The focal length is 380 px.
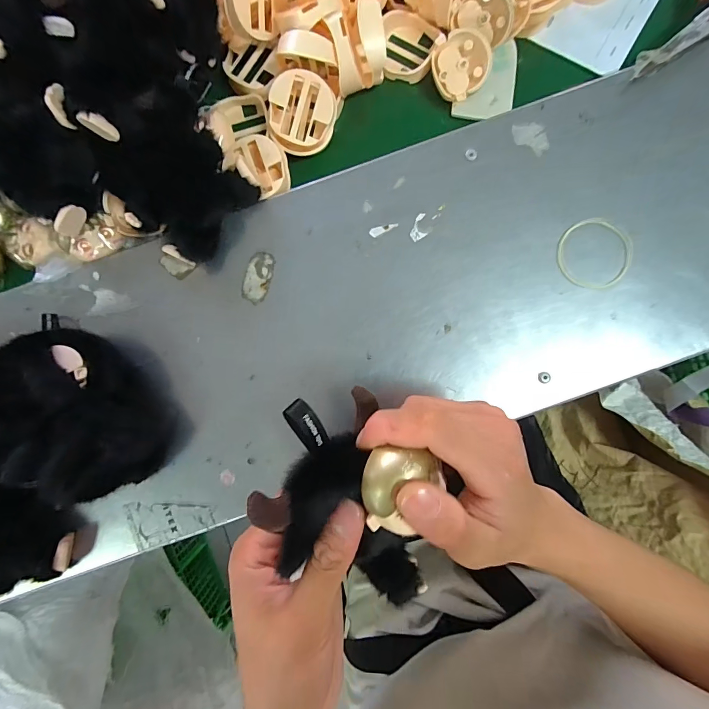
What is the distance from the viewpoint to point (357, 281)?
1.008 feet

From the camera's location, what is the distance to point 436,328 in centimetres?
30.4

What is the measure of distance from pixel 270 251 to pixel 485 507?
0.245 metres

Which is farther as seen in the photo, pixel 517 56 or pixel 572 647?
pixel 517 56

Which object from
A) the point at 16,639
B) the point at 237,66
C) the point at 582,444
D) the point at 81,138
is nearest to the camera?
the point at 81,138

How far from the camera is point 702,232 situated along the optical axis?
0.298 meters

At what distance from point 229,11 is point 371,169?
0.158m

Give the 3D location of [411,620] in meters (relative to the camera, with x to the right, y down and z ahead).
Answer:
(0.057, 0.267, 0.379)

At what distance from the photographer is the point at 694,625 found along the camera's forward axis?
247 mm

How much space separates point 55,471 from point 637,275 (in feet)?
1.454

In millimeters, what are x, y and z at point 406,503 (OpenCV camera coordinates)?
(23, 67, 169)

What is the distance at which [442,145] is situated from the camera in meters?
0.314

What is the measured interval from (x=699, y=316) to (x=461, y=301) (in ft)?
0.605

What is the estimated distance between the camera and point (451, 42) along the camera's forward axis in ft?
1.035

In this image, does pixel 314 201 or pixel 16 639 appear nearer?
pixel 314 201

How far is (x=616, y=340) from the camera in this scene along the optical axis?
30.2cm

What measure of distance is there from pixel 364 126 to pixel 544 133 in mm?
153

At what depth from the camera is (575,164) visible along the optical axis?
305 mm

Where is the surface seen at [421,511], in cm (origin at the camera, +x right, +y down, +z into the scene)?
(3.0, 7.0, 16.9)

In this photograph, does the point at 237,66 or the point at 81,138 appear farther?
the point at 237,66

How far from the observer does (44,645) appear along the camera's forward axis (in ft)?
1.527

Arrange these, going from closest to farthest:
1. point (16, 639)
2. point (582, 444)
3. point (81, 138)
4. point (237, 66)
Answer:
point (81, 138)
point (237, 66)
point (16, 639)
point (582, 444)

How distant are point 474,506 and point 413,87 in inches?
13.75
